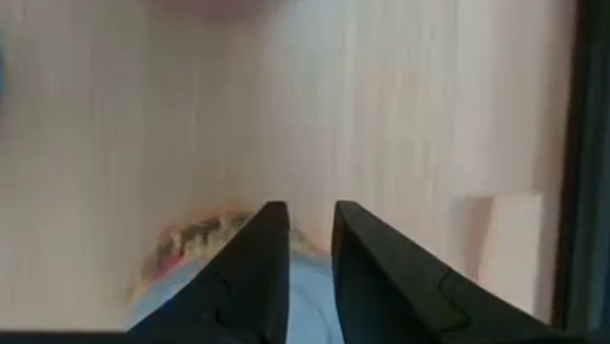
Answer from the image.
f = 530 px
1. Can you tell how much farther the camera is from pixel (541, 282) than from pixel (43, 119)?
67 millimeters
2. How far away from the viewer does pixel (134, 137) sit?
149 millimeters
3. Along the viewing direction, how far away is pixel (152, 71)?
147 millimeters
